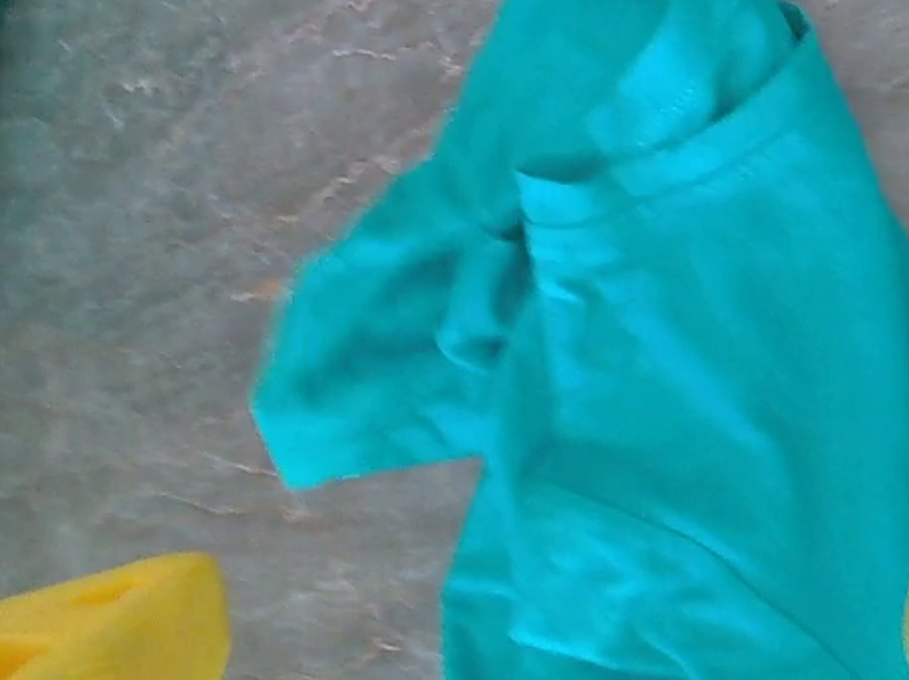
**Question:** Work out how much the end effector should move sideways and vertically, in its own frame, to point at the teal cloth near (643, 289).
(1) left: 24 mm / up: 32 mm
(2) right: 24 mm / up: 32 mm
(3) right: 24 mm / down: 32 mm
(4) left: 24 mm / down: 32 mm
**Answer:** 3

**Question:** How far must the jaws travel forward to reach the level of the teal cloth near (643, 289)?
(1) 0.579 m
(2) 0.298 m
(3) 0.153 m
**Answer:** 3

